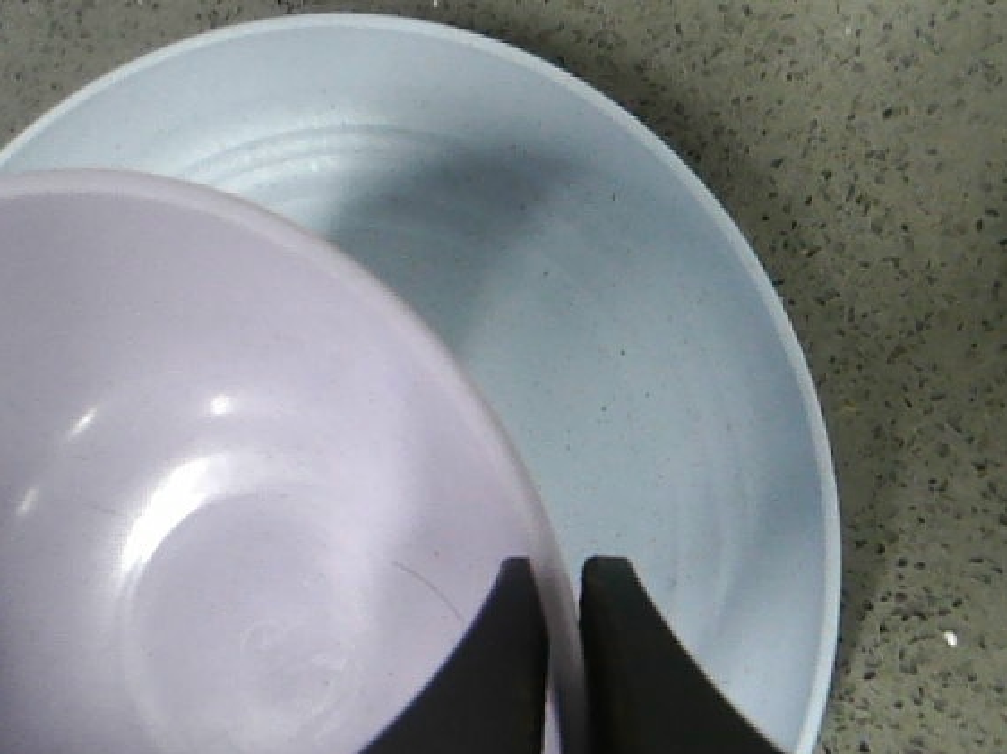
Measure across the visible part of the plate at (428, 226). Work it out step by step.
Actual size ≈ 17.5 cm
Edge pixels: (182, 43), (837, 530)
Size in the image = √((837 - 182)² + (530 - 43)²) = 816 px
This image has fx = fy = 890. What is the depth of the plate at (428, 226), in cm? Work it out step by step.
Depth = focal length · actual size / size in the image = 890 · 17.5 / 816 = 19.1 cm
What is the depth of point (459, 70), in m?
0.19
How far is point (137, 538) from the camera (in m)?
0.16
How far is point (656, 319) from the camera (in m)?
0.19
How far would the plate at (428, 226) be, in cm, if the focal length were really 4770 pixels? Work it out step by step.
Depth = focal length · actual size / size in the image = 4770 · 17.5 / 816 = 102.3 cm
